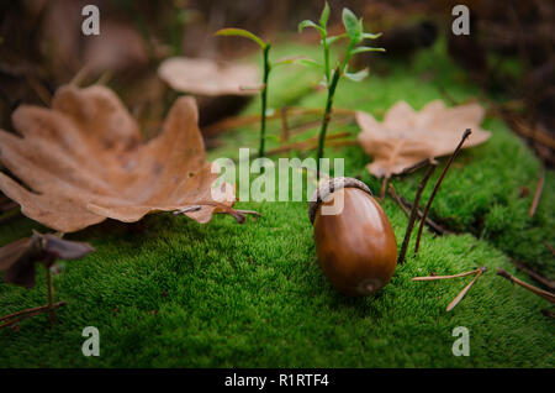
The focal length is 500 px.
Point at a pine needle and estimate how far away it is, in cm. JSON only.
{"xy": [465, 289], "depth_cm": 12.1}
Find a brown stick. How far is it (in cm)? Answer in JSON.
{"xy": [437, 187], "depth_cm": 12.1}
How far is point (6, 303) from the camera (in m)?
0.12
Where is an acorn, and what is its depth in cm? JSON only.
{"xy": [352, 237], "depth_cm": 11.3}
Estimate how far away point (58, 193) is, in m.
0.14
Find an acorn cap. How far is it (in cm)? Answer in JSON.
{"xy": [331, 189], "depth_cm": 12.6}
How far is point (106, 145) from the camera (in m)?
0.16
